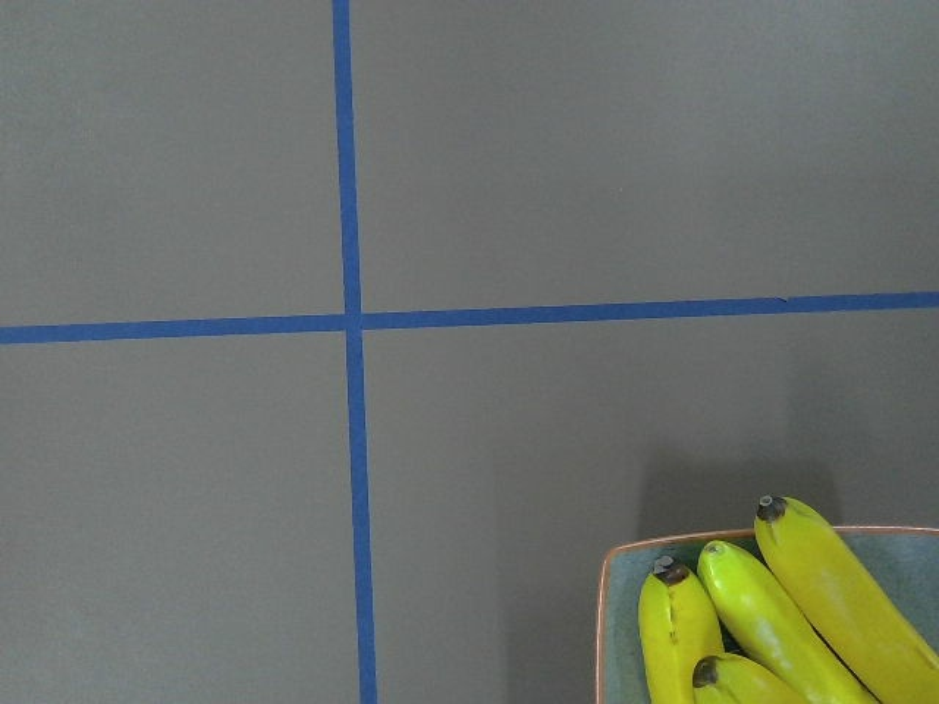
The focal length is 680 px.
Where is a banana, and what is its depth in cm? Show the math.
Pixel: (823, 575)
Opposite edges: (816, 628), (873, 581)
Span in pixels = sqrt((873 - 816)**2 + (628 - 581)**2) = 74 px
True span ~ 3.6 cm
Distance from the camera = focal length * true span / span in pixels = 680 * 3.6 / 74 = 33.1 cm
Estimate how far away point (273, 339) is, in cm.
41.4
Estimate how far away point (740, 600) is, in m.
0.34
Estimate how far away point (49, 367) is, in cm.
40.8
